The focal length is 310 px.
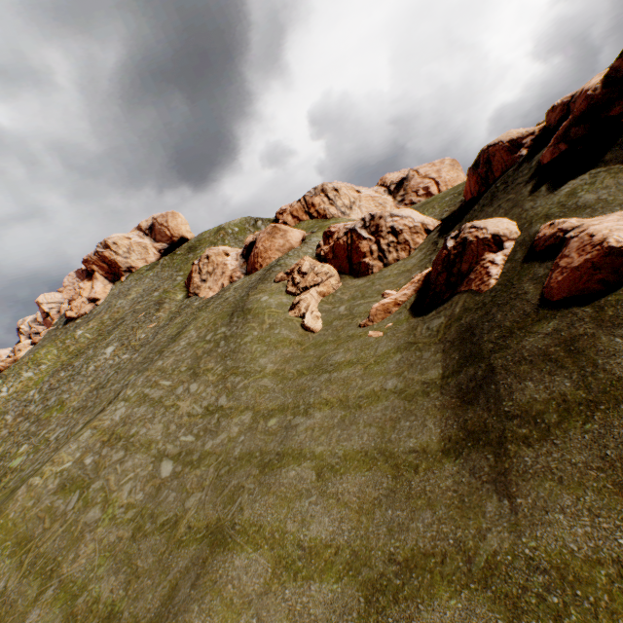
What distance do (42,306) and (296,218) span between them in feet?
231

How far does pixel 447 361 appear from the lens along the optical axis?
1234 cm

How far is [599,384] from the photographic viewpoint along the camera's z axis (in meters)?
7.25

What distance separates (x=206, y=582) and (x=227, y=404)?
10.9 metres

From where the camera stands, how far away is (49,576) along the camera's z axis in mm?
13875

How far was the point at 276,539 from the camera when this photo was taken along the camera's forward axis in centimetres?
969

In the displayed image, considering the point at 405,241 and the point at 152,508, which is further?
the point at 405,241

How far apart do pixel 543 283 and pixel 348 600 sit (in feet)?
36.2

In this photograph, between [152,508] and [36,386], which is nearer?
[152,508]

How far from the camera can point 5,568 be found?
15430 mm

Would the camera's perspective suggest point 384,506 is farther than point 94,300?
No

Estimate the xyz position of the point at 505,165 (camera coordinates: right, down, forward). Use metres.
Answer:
(14.64, -10.97, 23.48)

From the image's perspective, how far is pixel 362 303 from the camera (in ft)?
80.7

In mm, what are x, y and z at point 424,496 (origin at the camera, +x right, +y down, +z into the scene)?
(3052, 4990, 8383)

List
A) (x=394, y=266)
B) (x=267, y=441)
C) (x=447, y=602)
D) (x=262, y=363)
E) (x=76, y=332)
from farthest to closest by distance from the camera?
(x=76, y=332) → (x=394, y=266) → (x=262, y=363) → (x=267, y=441) → (x=447, y=602)

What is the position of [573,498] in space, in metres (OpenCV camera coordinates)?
(5.20, 3.71, 6.17)

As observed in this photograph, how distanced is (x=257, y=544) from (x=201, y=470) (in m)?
6.81

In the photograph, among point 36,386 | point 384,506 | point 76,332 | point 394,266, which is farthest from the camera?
point 76,332

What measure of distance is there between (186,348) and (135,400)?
6.35 meters

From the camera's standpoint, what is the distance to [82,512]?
16641 millimetres

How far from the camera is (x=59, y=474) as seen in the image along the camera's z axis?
66.0ft

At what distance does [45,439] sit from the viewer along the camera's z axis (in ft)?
97.7

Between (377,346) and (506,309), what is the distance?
7.30 meters
